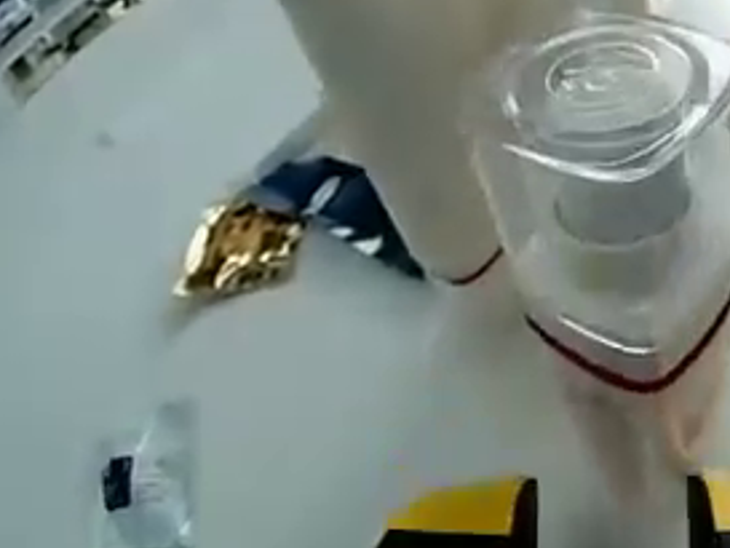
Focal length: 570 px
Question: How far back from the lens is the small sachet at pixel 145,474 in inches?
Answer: 8.3

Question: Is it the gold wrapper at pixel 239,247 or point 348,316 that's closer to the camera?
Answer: point 348,316

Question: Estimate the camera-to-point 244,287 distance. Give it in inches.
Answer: 9.9

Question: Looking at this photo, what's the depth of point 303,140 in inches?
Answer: 12.1

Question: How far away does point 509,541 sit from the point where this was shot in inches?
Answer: 3.3

